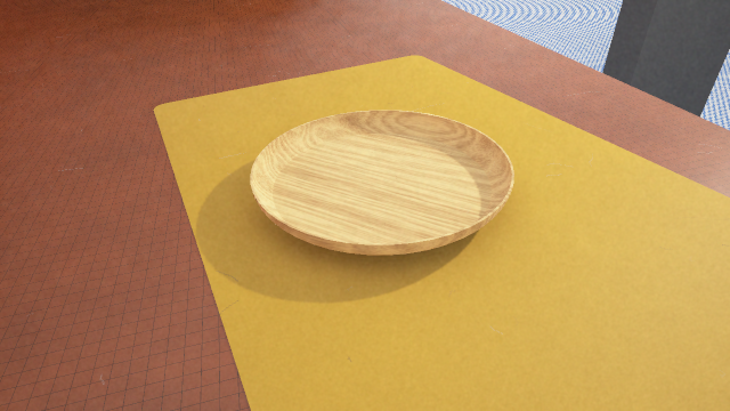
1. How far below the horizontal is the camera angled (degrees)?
35°
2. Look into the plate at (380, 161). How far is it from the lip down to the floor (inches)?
0.7 inches
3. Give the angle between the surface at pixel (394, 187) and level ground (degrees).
0°
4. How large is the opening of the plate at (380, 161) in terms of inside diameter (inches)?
7.2 inches
